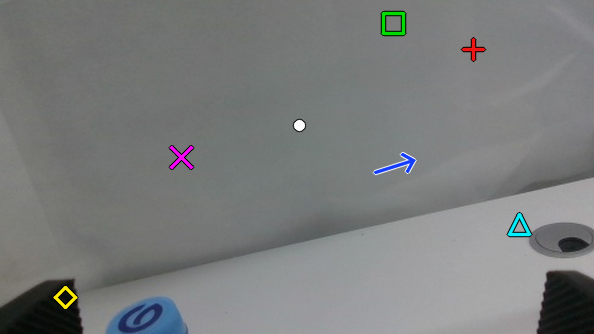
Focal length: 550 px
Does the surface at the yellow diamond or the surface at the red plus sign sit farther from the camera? The surface at the red plus sign
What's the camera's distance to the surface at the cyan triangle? 52.8 centimetres
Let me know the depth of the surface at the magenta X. 56.4 centimetres
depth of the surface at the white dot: 56.1 centimetres
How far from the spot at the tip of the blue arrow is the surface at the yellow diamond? 50.8 centimetres
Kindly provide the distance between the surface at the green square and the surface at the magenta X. 24.8 centimetres
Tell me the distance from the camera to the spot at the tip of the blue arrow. 58.9 centimetres
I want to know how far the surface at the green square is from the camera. 53.3 centimetres
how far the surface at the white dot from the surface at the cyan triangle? 23.1 centimetres
